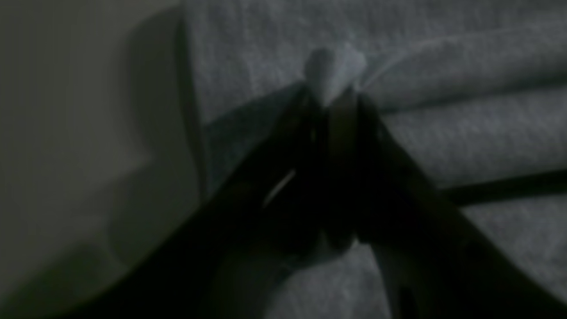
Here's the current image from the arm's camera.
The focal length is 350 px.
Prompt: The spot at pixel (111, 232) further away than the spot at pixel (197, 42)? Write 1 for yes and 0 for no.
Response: 1

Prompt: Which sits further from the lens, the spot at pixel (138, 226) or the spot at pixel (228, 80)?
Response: the spot at pixel (138, 226)

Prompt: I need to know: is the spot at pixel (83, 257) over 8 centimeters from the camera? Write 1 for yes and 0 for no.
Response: 1

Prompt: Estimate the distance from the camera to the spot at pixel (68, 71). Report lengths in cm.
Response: about 13.0 centimeters

